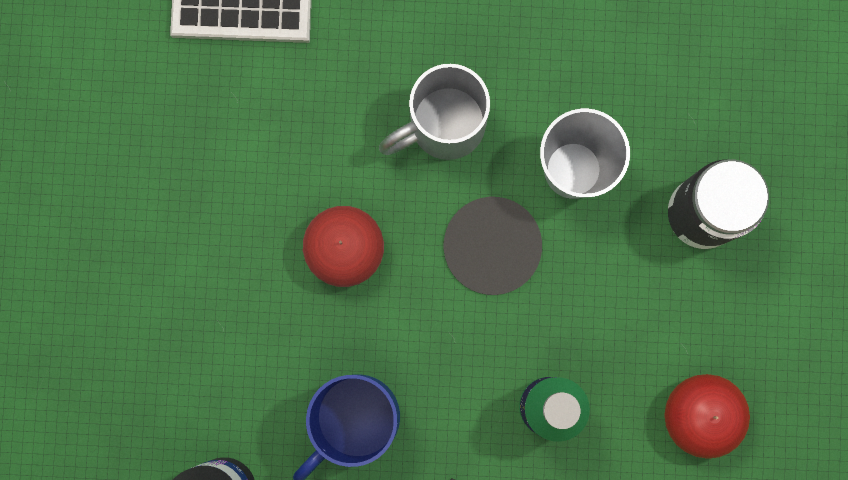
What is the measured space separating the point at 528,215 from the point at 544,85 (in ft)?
0.409

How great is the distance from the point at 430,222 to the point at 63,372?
0.367 m

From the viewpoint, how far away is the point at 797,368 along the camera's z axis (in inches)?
52.31

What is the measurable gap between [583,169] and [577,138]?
3.3cm

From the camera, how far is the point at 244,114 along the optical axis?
1.353 m

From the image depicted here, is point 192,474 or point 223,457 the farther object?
point 223,457

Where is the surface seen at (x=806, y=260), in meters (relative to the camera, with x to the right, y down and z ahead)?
(0.356, 0.019, 1.338)

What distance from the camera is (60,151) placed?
4.434 ft

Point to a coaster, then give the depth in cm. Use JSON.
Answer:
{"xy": [492, 245], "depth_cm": 133.7}

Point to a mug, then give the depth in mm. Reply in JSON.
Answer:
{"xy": [444, 114], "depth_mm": 1348}

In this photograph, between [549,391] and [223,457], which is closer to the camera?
[549,391]

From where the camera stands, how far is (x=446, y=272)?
1339 millimetres

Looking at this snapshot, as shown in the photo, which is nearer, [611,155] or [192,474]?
[192,474]

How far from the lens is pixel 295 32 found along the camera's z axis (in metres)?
1.346

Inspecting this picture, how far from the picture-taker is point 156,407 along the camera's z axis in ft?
4.361

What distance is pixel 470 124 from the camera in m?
1.347

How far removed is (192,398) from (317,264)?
17.9cm

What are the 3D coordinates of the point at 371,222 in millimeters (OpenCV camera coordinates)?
(-47, -16, 1293)

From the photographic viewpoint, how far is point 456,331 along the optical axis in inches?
52.51
